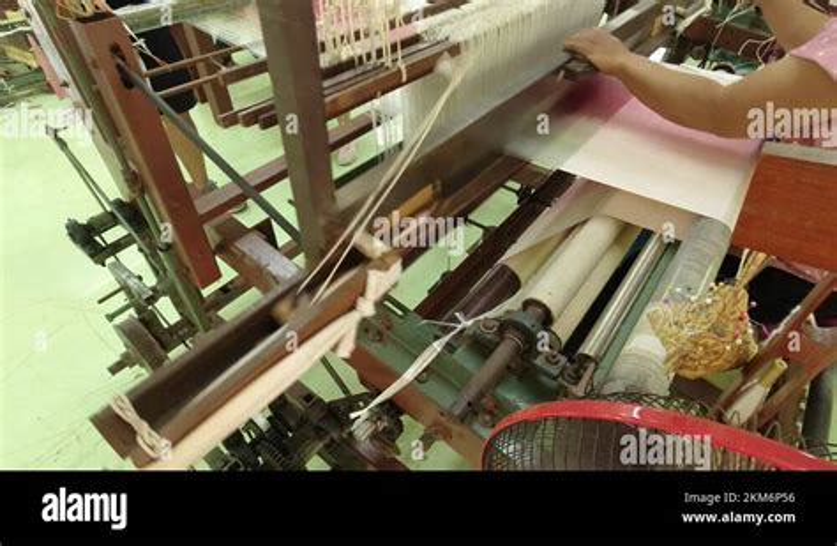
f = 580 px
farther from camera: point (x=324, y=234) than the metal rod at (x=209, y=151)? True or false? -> false
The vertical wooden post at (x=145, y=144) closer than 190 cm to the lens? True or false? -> true
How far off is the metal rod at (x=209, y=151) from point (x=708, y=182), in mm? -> They're about 1087 mm apart.
